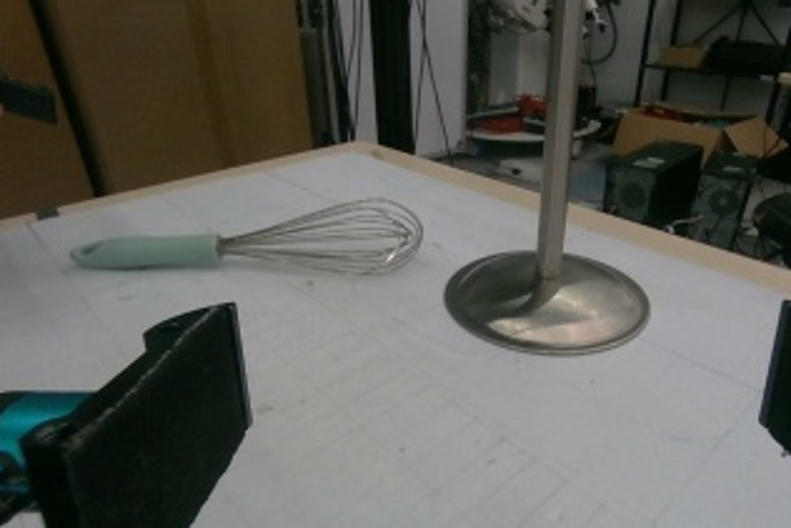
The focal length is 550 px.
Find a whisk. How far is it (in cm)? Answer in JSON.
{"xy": [359, 238], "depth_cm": 49.6}
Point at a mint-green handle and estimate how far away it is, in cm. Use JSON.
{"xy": [166, 251], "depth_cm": 44.0}
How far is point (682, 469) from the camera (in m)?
0.260
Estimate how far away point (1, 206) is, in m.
1.646
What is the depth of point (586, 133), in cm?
329.2
